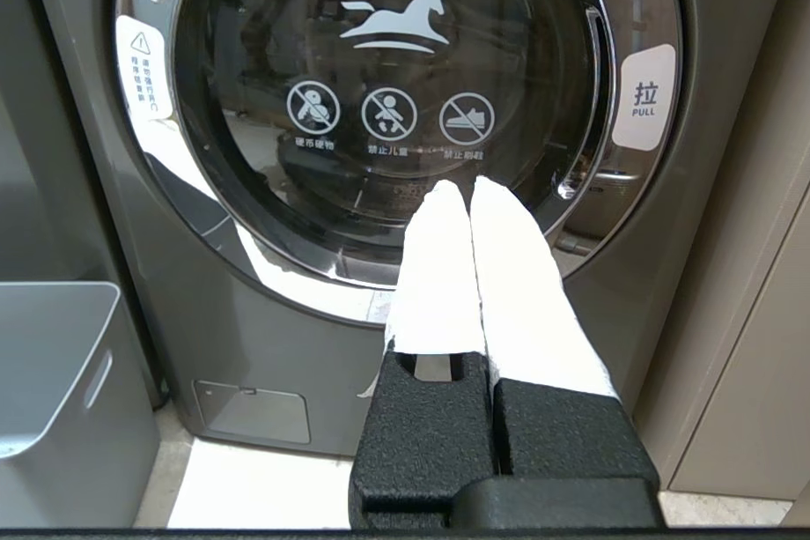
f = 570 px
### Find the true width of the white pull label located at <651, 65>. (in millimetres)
50 mm

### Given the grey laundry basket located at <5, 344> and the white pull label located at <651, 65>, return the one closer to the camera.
the white pull label

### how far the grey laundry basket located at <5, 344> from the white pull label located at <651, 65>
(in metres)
0.880 m

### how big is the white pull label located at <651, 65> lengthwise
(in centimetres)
9.4 cm

